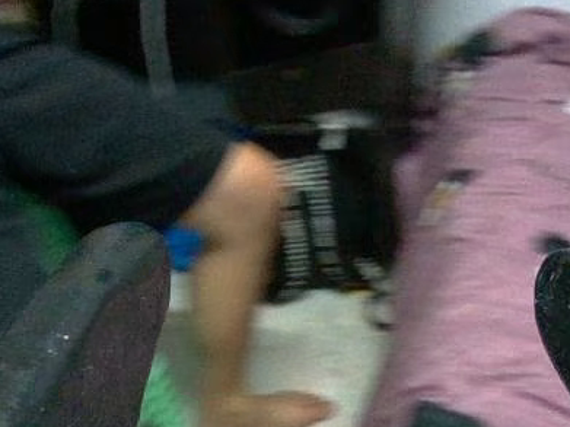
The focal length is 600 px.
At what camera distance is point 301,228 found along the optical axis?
1170 millimetres

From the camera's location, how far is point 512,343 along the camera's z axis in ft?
1.803

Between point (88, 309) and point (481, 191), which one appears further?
point (481, 191)

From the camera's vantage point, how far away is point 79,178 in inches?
26.27

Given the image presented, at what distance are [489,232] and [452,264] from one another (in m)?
0.074

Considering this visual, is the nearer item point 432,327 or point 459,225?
point 432,327

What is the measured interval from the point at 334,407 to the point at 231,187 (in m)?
0.476

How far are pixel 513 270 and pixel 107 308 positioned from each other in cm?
63.6

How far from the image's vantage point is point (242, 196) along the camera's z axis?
76.8cm

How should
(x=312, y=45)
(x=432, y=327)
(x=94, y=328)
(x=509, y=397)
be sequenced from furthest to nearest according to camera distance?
(x=312, y=45) > (x=432, y=327) > (x=509, y=397) > (x=94, y=328)

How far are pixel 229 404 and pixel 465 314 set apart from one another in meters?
0.426

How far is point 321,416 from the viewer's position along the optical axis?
0.997 m

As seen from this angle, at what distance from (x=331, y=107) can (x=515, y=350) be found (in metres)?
0.613

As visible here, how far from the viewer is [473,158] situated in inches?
34.55

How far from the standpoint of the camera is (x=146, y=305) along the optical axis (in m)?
0.091

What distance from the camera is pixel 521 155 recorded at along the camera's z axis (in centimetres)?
85.3

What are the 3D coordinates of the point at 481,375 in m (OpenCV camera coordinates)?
(0.179, 0.147, 0.523)

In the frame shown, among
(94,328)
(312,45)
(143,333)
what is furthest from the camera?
(312,45)

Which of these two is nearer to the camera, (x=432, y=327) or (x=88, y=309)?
(x=88, y=309)

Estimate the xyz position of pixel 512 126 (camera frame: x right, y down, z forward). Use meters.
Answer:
(0.362, -0.139, 0.923)

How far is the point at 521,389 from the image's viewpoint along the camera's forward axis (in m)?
0.501

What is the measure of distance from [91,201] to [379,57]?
53.9 cm

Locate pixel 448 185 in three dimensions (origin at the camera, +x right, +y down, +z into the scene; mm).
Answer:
(240, -41, 856)
